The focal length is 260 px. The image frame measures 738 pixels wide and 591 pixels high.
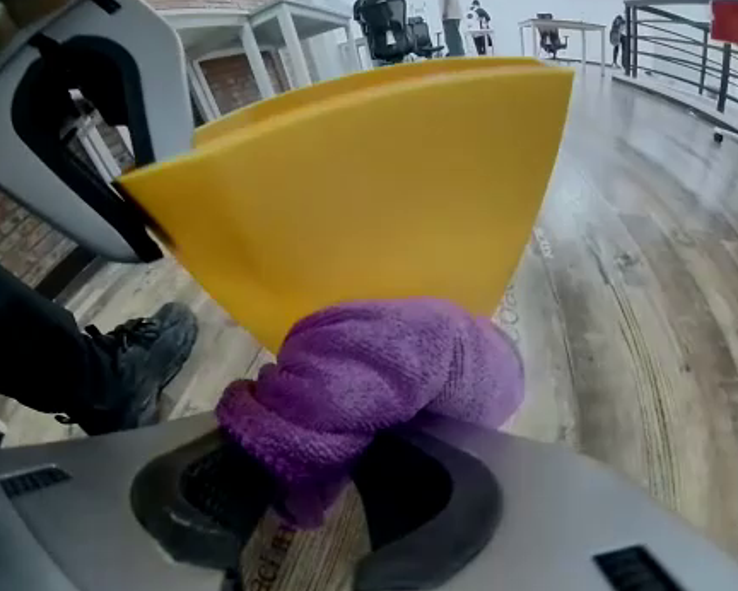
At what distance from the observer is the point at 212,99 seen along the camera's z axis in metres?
1.174

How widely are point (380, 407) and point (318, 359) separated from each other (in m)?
0.024

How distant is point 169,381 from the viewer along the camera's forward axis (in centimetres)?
32.7

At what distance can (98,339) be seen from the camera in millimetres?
223

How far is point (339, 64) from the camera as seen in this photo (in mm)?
2484

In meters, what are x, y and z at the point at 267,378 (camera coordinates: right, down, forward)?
(-0.032, 0.028, 0.079)

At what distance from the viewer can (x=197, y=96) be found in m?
1.068

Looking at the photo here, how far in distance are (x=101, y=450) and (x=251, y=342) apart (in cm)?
35.0

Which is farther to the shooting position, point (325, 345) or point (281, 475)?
point (325, 345)

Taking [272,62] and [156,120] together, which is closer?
[156,120]

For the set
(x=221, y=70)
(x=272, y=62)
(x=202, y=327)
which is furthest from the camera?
(x=272, y=62)

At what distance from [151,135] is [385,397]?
116mm

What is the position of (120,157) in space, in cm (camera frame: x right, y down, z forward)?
(-118.3, -66.6, 79.2)

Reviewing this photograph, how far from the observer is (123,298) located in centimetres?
50.5

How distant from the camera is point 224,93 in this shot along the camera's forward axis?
4.306 feet

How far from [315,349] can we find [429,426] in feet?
0.144

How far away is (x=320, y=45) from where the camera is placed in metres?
2.171

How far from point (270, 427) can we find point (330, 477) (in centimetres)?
2.4

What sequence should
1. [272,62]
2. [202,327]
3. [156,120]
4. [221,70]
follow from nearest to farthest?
[156,120] → [202,327] → [221,70] → [272,62]

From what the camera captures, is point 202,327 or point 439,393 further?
point 202,327

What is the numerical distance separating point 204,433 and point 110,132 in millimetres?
1551

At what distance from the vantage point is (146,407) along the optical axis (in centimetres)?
27.4

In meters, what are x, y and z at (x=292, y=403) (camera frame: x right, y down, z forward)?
(-0.021, 0.031, 0.069)
